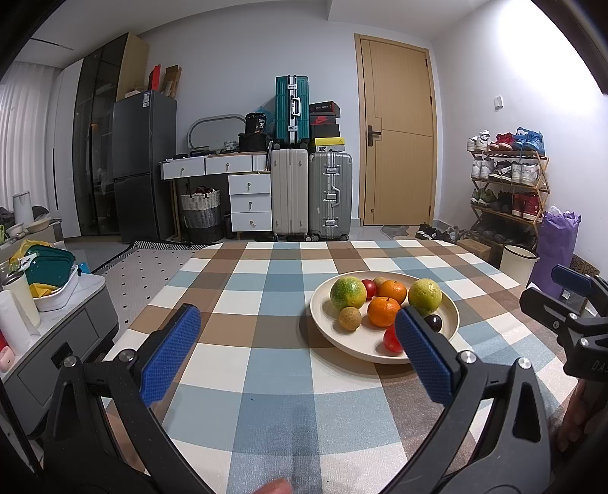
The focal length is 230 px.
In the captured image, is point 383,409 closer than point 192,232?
Yes

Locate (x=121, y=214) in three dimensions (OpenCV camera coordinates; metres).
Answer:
(-1.854, -0.249, 1.943)

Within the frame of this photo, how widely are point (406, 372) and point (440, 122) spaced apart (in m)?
3.07

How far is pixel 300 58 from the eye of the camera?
2006 mm

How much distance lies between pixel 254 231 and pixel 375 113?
181.9cm

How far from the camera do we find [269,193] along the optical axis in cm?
193.4

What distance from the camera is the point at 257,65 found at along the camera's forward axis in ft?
6.61

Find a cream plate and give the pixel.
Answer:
(323, 323)

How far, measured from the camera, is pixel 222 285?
1.243 ft

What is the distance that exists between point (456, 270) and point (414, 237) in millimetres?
1918

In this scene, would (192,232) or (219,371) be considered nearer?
(219,371)

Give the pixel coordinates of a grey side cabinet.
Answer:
(57, 323)

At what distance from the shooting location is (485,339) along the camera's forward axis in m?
0.21

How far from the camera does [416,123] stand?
2.26 meters

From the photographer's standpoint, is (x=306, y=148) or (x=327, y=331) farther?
(x=306, y=148)

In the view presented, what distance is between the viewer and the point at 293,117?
177.2 cm

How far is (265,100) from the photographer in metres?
2.15

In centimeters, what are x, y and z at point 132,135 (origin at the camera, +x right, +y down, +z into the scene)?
(-160.9, -99.7, 169.6)

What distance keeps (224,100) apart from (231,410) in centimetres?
266.1
